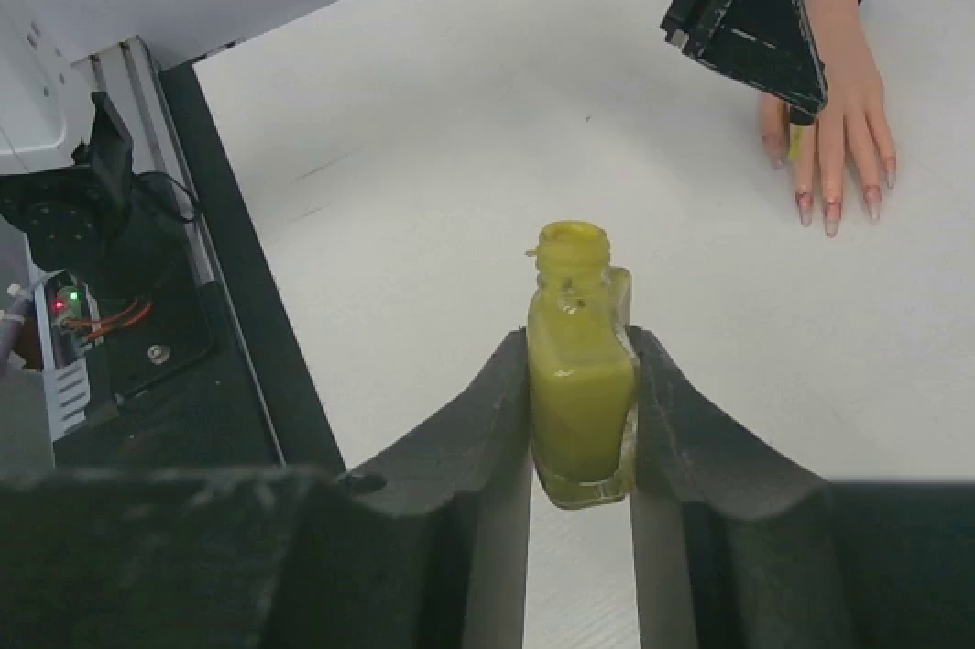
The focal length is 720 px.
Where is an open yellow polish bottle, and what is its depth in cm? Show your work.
Pixel: (580, 347)
Edges: (575, 222), (589, 506)
Apparent span = √((589 − 575)² + (506 − 222)²) = 284 px
True span ≈ 4.9 cm
Distance from the camera = focal length × true span ÷ apparent span = 720 × 4.9 ÷ 284 = 12.4 cm
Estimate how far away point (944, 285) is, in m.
0.462
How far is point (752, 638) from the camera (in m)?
0.051
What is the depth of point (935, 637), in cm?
3.0
